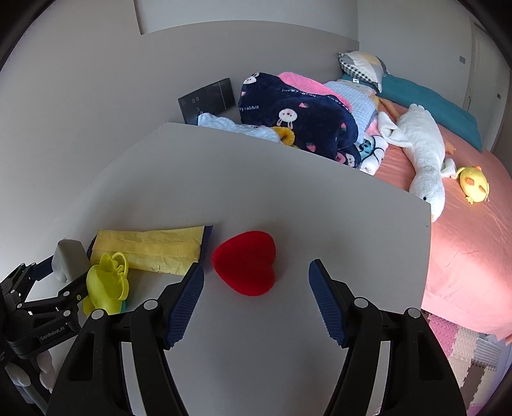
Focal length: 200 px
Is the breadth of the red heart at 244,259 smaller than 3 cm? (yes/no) no
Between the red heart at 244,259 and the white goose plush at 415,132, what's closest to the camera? Between the white goose plush at 415,132 and the red heart at 244,259, the nearer to the camera turns out to be the red heart.
